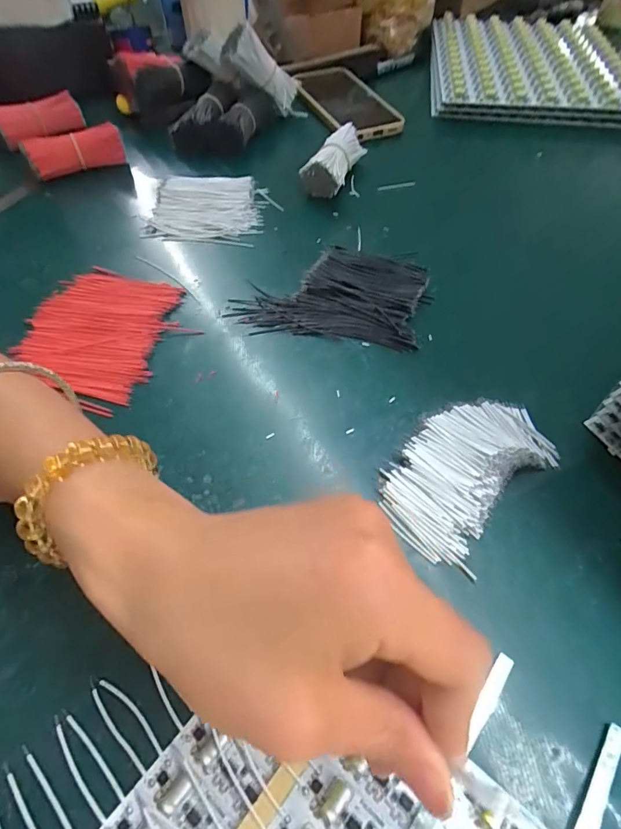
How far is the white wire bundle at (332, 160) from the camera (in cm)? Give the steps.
Endpoints: (357, 134), (305, 192)
Physical size ≈ 7.8 cm
Size in the image = √((357 - 305)² + (192 - 134)²) = 78 px
Focal length ≈ 450 px
Depth = focal length × physical size / size in the image = 450 × 7.8 / 78 = 45.0 cm
